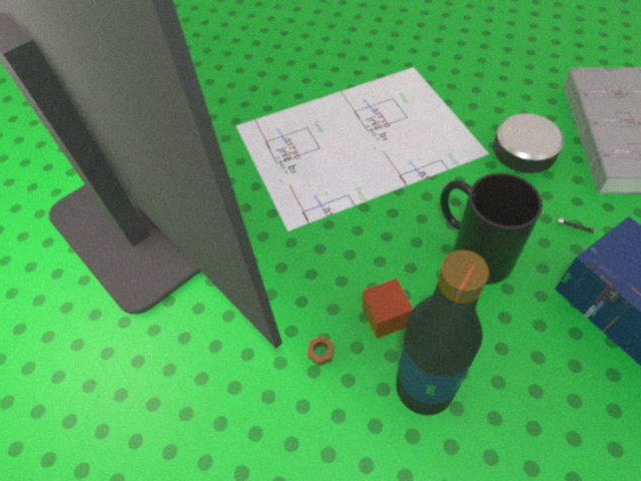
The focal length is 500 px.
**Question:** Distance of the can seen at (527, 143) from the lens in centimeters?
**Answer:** It's about 64.0 cm away.

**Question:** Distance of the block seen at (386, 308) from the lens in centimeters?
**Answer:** It's about 51.6 cm away.

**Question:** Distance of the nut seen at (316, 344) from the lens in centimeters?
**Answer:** It's about 53.2 cm away.

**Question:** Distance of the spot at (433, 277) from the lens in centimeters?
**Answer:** It's about 57.9 cm away.

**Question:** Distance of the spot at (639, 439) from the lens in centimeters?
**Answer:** It's about 46.6 cm away.

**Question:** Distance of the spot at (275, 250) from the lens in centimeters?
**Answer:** It's about 61.4 cm away.

